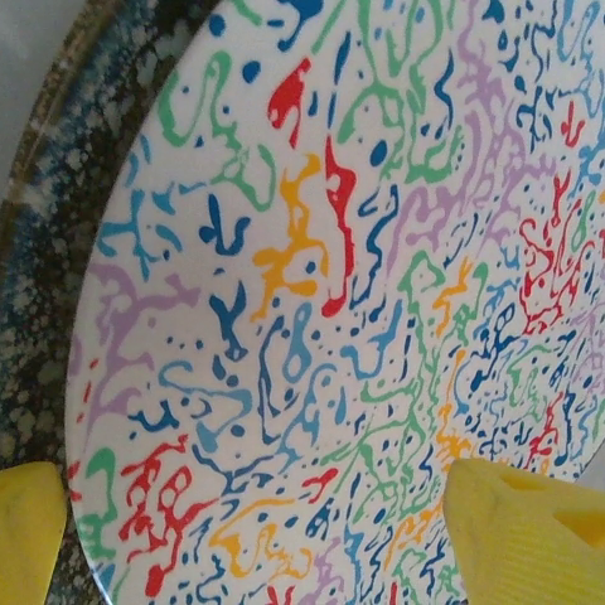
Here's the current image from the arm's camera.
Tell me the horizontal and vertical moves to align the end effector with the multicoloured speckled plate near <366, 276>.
Right by 0.029 meters and up by 0.023 meters
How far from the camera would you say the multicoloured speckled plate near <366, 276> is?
0.126 meters
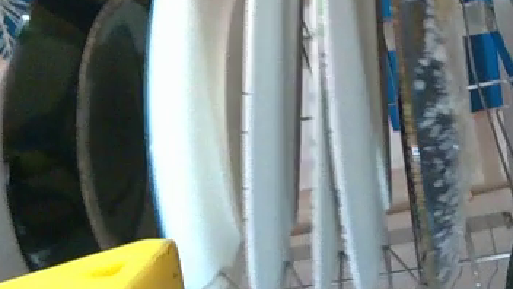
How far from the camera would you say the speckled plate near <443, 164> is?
0.164 meters
